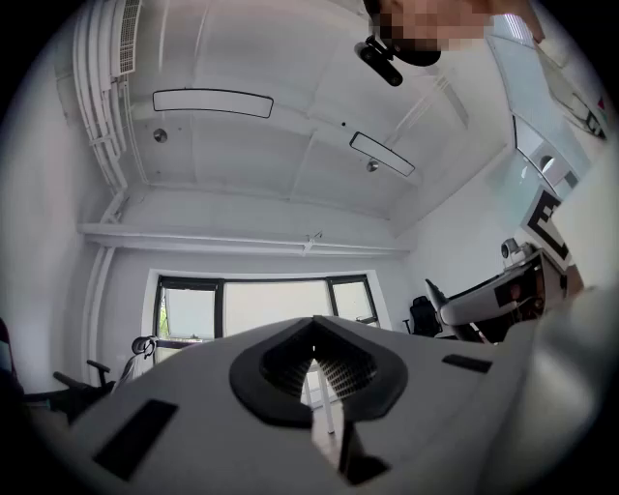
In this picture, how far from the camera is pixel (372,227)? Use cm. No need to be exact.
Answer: 304
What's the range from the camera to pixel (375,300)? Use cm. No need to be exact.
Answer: 246
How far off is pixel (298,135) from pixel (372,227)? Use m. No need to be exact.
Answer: 2.31
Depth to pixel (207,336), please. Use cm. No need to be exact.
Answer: 153
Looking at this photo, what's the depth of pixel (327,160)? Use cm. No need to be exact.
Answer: 210
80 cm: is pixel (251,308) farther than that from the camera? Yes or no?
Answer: yes
